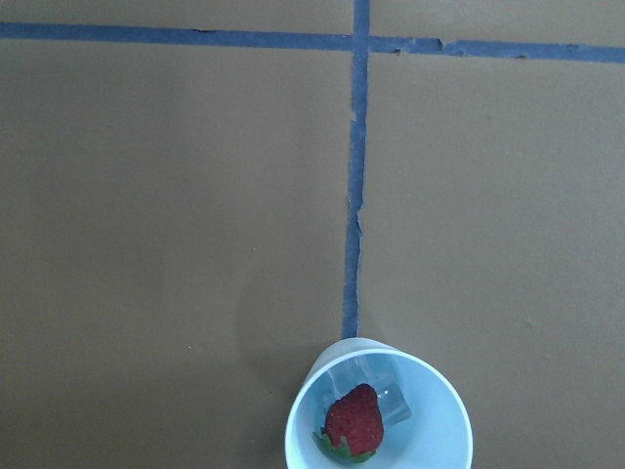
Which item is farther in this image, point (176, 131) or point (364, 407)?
point (176, 131)

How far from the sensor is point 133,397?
26.8 cm

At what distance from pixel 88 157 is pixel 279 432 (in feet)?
0.654

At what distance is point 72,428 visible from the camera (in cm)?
26.7

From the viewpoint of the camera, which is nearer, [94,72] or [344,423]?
[344,423]

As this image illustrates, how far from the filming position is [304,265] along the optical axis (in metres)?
0.270

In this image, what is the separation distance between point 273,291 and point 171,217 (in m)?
0.076

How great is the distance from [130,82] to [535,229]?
0.848ft

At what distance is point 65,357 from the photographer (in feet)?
0.881

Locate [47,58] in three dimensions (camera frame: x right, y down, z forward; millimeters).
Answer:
(-161, -109, 274)

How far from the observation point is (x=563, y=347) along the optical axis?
269 mm

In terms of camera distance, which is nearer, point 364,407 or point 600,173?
point 364,407

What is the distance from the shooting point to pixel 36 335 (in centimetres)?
26.9

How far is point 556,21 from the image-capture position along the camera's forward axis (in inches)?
10.83

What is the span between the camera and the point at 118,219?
0.271 metres

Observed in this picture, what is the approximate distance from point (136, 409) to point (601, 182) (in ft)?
1.011

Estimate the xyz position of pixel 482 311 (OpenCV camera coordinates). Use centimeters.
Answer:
(10.1, 4.4, 26.9)
